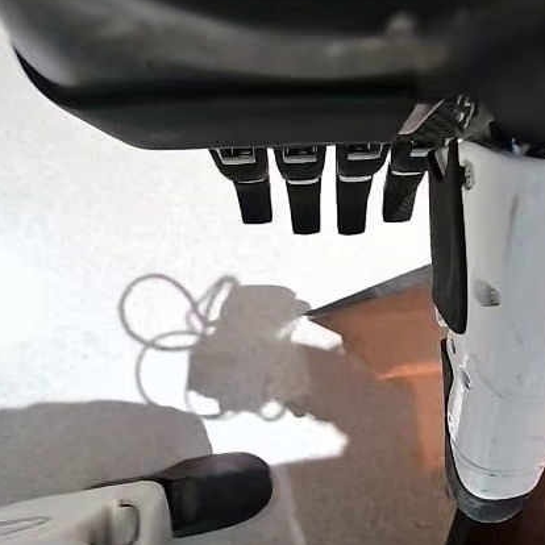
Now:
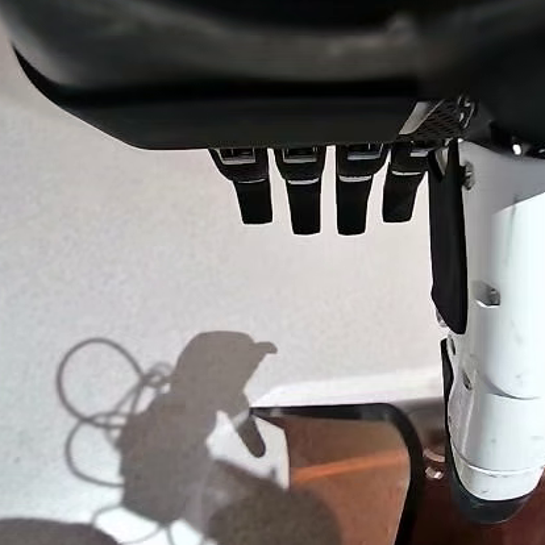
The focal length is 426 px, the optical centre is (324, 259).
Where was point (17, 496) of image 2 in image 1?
[88, 391]
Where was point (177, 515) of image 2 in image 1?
[241, 411]
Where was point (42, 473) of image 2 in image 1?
[109, 370]
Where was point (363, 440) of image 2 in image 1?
[424, 346]
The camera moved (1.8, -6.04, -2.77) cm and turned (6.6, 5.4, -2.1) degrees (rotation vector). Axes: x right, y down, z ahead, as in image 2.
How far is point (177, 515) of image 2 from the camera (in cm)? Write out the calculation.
Same point in image 1: (241, 411)
Lens distortion: small
Without the rotation = (241, 411) rotated by (-6.6, -5.4, 2.1) degrees = (186, 469)
Shift in y = 469 - 515 = -46 px
Pixels from centre = 469 - 259 = 210 px
Depth = (focal length * move down - pixels from centre * move ahead) / shift = (426 * (-6.04) - 210 * (-2.77)) / (-46) = (-2573.04 - (-581.7)) / (-46) = -1991.34 / (-46) = 43.3 cm
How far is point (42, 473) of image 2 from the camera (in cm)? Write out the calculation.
Same point in image 1: (109, 370)
Lens distortion: small
Without the rotation = (109, 370) rotated by (-6.6, -5.4, 2.1) degrees = (41, 423)
Shift in y = 423 - 473 = -50 px
Pixels from centre = 423 - 259 = 164 px
Depth = (focal length * move down - pixels from centre * move ahead) / shift = (426 * (-6.04) - 164 * (-2.77)) / (-50) = (-2573.04 - (-454.28)) / (-50) = -2118.76 / (-50) = 42.4 cm
